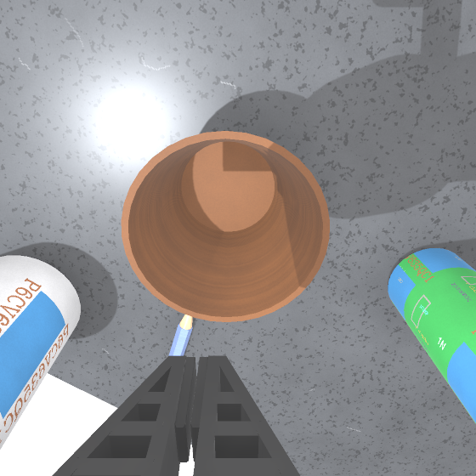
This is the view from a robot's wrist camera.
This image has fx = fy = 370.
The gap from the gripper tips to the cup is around 0.15 m.
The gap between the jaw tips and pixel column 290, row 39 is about 0.18 m.
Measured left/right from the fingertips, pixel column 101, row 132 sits 0.07 m left.
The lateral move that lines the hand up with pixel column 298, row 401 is 0.06 m right.
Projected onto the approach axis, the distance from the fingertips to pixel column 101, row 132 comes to 0.15 m.
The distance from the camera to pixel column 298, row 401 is 0.31 m.
